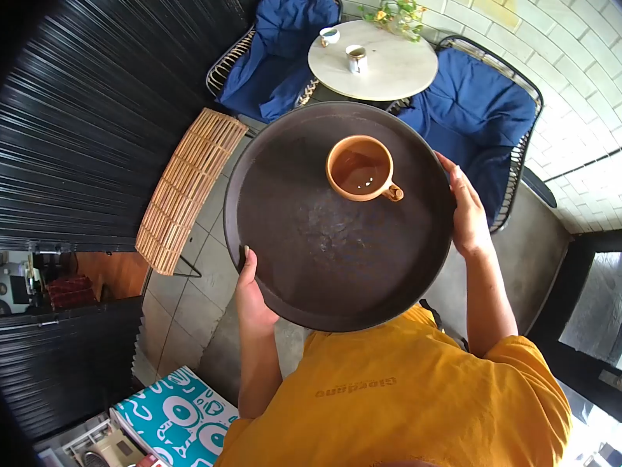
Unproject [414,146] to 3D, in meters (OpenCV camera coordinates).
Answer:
(0.148, -0.130, 0.311)

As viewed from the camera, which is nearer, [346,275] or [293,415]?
[293,415]

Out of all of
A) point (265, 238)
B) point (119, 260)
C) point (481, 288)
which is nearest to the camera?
point (481, 288)

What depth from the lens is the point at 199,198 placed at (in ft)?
4.03

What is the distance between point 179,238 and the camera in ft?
4.03

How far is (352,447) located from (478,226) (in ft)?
0.94

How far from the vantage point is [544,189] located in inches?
39.16

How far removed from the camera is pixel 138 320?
5.714ft

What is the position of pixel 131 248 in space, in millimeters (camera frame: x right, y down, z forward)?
(-1301, 94, 1362)

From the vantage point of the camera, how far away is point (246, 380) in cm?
33.5

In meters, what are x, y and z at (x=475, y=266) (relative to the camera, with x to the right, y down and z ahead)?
(0.231, 0.046, 0.277)

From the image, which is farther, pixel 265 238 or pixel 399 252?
pixel 265 238

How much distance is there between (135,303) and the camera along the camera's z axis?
175.9 centimetres

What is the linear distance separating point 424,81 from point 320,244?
0.79 meters

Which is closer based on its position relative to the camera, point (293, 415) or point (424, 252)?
point (293, 415)

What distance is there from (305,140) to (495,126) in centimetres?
99.0

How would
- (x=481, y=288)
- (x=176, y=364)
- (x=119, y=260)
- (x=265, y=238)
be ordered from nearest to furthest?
(x=481, y=288), (x=265, y=238), (x=176, y=364), (x=119, y=260)

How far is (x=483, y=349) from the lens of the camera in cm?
28.1

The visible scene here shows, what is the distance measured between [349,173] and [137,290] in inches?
89.09

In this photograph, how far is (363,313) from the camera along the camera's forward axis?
0.34 meters

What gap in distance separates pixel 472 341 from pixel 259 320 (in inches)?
14.00

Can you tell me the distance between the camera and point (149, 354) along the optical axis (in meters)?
1.64

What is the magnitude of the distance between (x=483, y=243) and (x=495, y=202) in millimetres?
807
